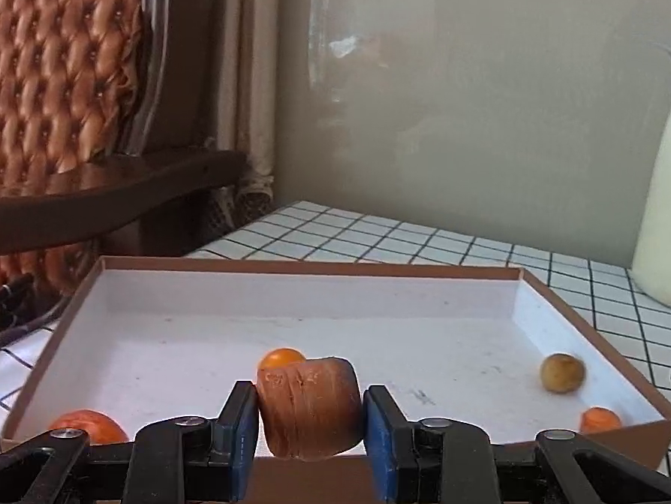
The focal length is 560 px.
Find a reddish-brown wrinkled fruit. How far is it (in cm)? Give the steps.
Location: (310, 402)
Edge pixels: (302, 361), (320, 459)
Apparent span = sqrt((320 - 302)**2 + (459 - 361)**2) = 100 px
True span ~ 2.6 cm
Distance from the camera = focal length * true span / apparent span = 560 * 2.6 / 100 = 14.6 cm
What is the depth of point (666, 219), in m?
0.475
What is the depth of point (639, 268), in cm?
51.8
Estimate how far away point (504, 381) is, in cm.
35.3
